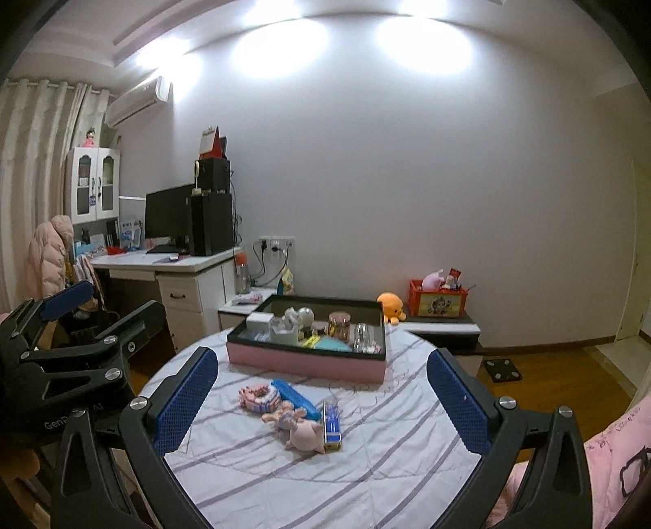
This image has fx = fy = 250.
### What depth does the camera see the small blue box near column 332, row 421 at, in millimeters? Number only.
288

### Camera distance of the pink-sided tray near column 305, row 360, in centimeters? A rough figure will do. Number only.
39

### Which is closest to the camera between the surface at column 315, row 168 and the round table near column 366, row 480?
round table near column 366, row 480

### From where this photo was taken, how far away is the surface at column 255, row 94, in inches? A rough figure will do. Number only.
52

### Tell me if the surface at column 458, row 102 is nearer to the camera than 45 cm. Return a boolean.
false

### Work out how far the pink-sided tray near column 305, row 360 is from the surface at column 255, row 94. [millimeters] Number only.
1715

